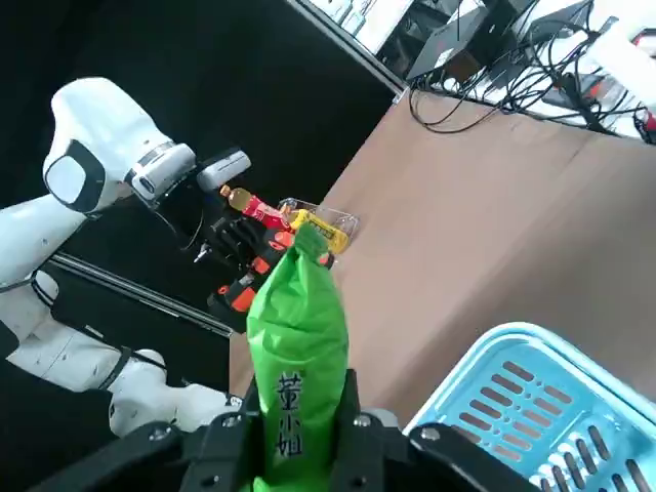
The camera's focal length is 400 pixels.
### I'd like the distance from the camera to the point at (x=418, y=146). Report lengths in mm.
1120

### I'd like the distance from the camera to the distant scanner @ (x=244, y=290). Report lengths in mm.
409

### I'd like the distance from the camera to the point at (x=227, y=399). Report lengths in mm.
989

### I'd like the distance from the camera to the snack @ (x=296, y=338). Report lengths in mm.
120

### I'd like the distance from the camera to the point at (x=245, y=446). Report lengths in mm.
102

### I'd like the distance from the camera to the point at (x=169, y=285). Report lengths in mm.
1552

